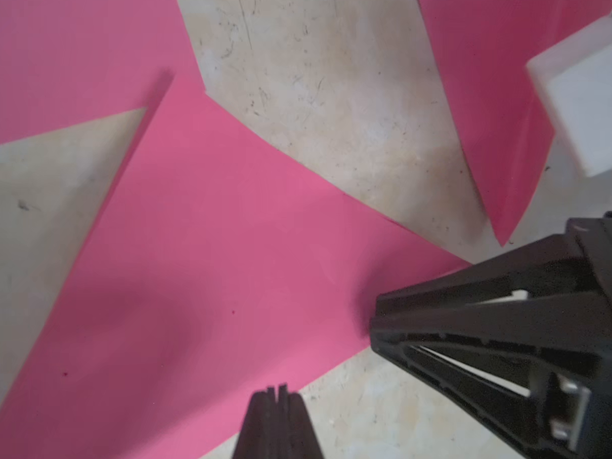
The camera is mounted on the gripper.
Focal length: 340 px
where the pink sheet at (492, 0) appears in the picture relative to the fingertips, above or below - Above
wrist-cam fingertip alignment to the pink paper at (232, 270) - 1.2 cm left, 0.1 cm up
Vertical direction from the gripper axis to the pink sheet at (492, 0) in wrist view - Up
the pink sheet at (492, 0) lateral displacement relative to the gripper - 13.0 cm right
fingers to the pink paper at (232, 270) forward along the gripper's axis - 5.2 cm
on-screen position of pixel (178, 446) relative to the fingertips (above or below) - Below
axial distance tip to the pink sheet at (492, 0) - 15.8 cm
